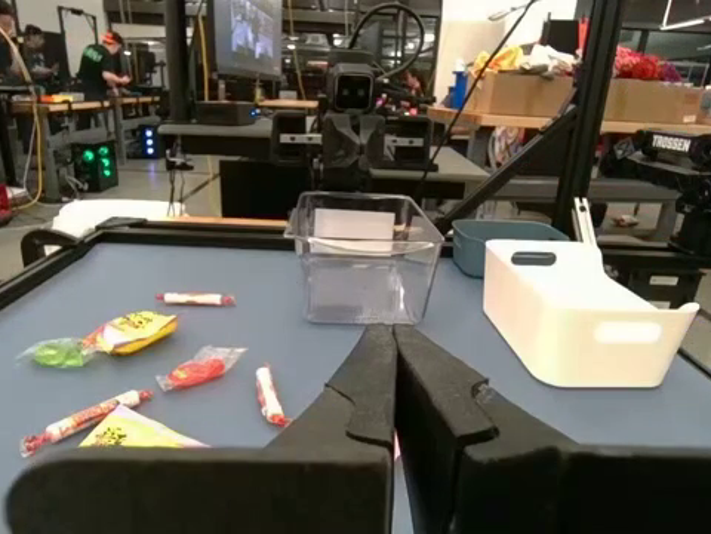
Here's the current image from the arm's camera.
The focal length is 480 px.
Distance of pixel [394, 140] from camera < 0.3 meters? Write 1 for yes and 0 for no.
0
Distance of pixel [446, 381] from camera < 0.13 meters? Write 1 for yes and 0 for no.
1
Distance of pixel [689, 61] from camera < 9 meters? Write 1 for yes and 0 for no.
1
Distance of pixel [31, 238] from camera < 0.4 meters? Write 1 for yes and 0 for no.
0
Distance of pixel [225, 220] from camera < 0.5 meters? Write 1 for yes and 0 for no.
0
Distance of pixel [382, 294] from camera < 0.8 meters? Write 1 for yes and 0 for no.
1
